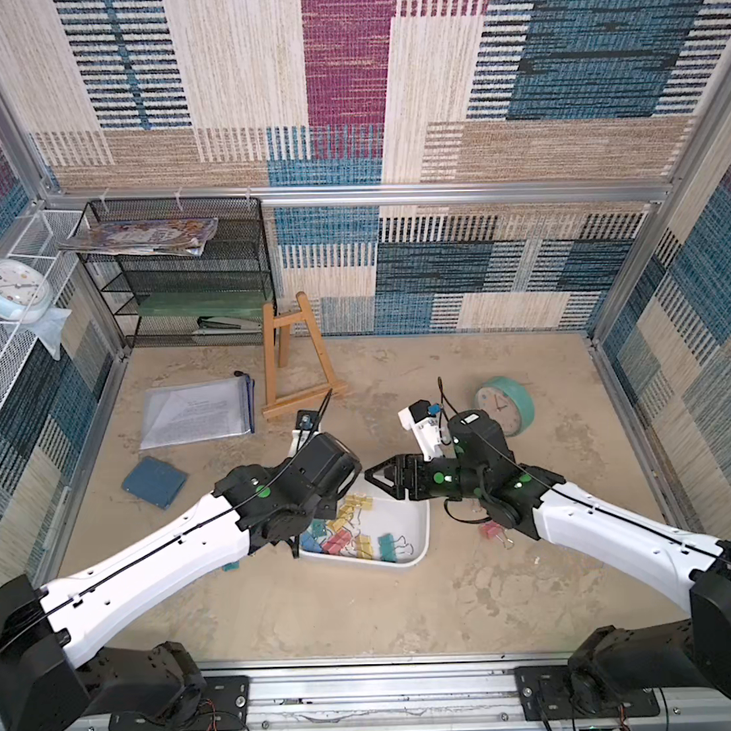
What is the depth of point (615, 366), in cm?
120.6
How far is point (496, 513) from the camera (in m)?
0.631
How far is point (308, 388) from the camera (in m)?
1.102
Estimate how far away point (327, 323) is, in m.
1.233
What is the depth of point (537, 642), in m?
0.806
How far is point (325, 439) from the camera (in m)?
0.582
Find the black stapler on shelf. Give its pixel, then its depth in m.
(206, 321), 1.121 m
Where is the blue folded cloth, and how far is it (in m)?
(149, 475), 0.981 m
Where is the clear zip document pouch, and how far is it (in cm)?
(175, 415), 108.1 cm
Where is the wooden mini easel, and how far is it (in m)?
(298, 371), 1.169 m
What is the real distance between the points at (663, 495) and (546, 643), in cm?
42.8
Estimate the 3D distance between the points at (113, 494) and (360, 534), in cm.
48.0
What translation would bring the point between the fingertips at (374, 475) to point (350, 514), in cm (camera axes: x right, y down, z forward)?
-3.7, 9.5, 12.9
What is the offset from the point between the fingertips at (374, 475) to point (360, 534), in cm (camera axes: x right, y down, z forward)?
-1.8, 12.6, 10.6
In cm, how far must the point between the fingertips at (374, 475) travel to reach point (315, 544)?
18.7
